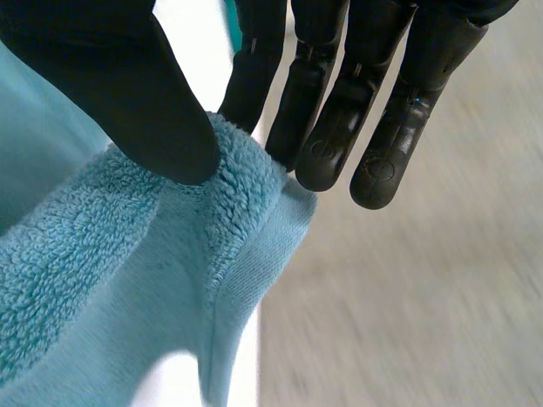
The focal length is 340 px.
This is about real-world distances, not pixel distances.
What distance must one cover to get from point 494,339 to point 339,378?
231 millimetres

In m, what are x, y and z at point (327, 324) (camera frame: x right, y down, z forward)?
(0.092, 0.200, 0.570)

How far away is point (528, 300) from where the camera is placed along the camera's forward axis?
49.5 centimetres

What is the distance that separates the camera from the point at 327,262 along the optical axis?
606 millimetres

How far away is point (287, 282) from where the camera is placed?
0.615 metres

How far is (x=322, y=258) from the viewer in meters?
0.612

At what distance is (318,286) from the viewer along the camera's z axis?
1.957 feet

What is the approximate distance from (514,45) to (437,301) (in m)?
0.502

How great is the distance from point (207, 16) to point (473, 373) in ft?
2.166

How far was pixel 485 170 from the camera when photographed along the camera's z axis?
576 millimetres

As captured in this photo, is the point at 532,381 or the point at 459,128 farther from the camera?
the point at 459,128

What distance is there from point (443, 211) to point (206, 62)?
451 mm

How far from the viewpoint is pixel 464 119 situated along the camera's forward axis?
2.030 ft

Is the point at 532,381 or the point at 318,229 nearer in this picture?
the point at 532,381

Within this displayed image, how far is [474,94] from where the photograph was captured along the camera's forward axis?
630 millimetres

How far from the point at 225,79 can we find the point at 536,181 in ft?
1.744

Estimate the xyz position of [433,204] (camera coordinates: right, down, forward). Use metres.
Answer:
(0.276, 0.001, 0.585)

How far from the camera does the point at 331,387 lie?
53.4 cm

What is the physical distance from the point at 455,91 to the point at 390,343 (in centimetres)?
47.3

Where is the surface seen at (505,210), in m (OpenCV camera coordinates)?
(0.373, 0.011, 0.545)
